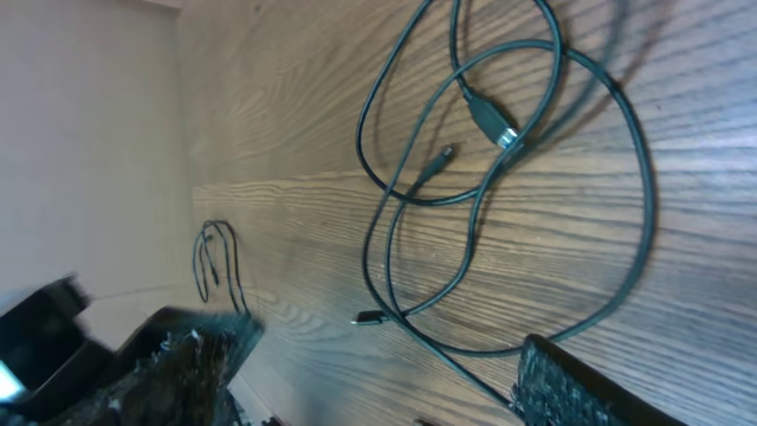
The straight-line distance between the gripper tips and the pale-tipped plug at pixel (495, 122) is 17 cm.
